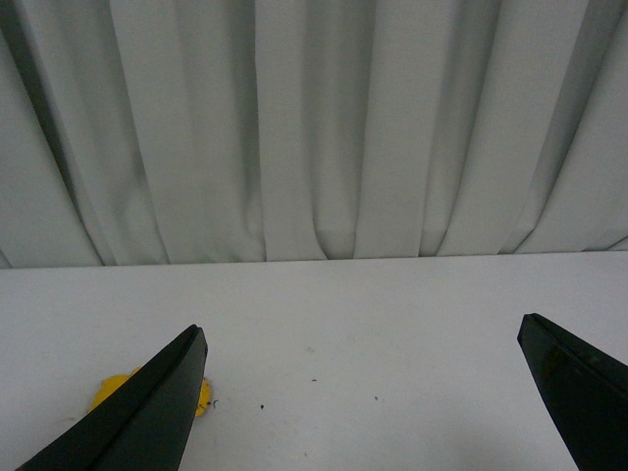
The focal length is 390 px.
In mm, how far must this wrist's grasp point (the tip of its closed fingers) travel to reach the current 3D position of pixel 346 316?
395

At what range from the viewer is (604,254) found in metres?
0.596

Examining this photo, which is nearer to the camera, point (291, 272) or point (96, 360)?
point (96, 360)

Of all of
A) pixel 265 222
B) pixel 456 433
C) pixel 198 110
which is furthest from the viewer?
pixel 265 222

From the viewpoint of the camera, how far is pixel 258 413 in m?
0.370

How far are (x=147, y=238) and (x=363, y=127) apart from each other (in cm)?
33.0

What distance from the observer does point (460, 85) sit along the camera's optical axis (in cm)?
43.0

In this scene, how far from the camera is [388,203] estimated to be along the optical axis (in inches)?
19.78

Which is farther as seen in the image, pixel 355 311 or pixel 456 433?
pixel 355 311

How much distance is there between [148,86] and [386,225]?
0.328 m

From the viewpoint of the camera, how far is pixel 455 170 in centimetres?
49.2

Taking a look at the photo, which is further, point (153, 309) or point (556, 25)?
point (153, 309)

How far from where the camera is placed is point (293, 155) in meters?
0.456

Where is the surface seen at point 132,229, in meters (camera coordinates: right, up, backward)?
(-0.249, 0.015, -0.535)

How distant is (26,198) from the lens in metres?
0.489

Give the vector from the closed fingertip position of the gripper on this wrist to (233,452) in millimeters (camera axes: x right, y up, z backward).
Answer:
(-78, -162, -236)

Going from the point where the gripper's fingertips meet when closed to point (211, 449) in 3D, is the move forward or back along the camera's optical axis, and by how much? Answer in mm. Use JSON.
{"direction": "forward", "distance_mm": 239}

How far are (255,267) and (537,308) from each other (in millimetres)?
384

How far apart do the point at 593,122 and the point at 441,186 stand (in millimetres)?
179

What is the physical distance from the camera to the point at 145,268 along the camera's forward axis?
1.899ft

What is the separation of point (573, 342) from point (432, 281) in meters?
0.479

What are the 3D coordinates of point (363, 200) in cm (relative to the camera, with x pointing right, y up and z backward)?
(6.3, 5.1, -50.2)

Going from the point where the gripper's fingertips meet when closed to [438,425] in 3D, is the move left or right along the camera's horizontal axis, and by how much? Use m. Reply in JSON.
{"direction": "right", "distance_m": 0.106}

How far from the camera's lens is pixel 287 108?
0.422m

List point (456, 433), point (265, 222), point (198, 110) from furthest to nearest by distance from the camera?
1. point (265, 222)
2. point (198, 110)
3. point (456, 433)

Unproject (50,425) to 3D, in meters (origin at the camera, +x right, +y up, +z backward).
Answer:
(-0.247, -0.174, -0.362)

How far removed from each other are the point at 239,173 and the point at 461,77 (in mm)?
277
